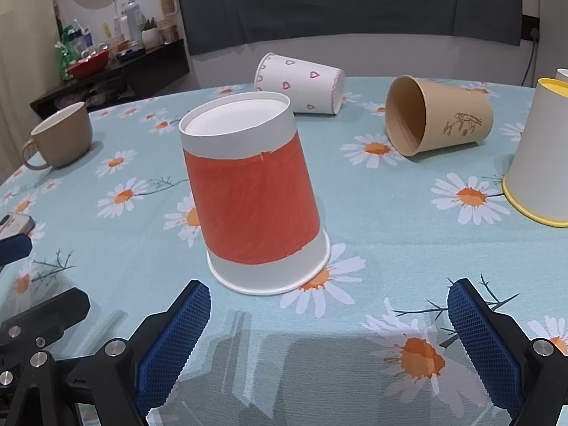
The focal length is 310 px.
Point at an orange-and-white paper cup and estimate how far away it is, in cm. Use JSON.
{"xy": [256, 195], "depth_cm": 13.1}
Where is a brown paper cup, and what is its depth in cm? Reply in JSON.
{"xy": [437, 120], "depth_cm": 22.7}
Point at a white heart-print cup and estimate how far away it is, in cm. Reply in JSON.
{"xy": [301, 84], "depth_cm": 32.0}
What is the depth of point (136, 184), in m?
0.269
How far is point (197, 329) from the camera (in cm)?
9.6
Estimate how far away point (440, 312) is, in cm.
14.3
